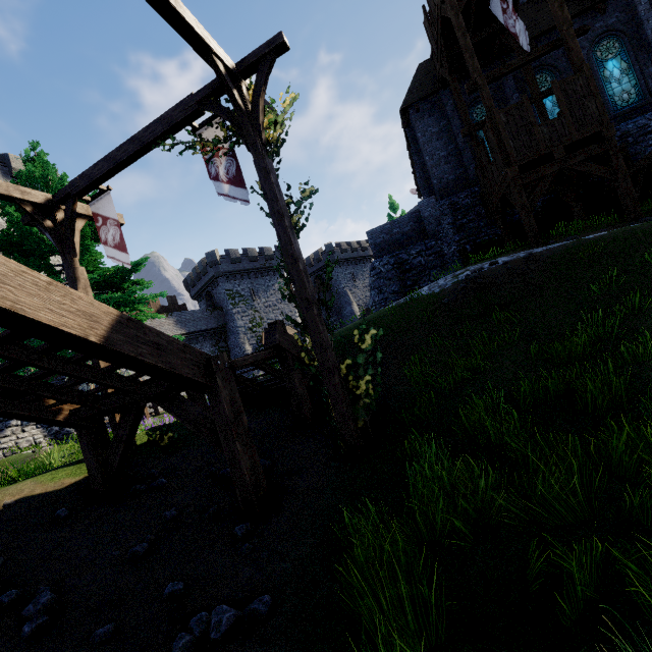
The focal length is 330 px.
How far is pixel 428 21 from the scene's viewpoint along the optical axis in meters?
16.0

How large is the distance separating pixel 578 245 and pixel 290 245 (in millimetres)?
8160

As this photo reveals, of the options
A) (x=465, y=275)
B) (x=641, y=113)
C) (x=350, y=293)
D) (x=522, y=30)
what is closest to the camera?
(x=465, y=275)

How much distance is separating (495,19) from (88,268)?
20976mm

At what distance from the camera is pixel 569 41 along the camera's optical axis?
1116cm

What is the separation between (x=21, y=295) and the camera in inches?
122

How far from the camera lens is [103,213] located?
847 centimetres

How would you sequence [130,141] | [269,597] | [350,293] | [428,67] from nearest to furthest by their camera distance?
[269,597] < [130,141] < [428,67] < [350,293]

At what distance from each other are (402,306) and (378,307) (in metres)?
7.35

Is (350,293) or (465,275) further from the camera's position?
(350,293)

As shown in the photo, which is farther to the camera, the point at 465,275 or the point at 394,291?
the point at 394,291

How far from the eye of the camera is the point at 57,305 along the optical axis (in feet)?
11.1

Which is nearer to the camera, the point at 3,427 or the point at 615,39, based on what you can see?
the point at 615,39

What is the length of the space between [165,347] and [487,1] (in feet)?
65.1

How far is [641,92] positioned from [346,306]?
40036 mm

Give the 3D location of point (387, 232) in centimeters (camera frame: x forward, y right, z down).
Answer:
(1972, 373, -564)

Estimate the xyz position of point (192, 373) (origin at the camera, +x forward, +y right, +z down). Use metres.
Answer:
(4.73, -1.95, 0.69)

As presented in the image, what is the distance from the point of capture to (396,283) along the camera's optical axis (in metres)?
18.5

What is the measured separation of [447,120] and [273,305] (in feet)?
101

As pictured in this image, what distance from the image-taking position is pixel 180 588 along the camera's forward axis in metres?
3.68

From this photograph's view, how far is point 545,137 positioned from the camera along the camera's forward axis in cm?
1155

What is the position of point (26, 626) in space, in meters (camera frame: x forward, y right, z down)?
(3.51, -3.22, 3.23)

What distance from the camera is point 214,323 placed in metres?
40.4
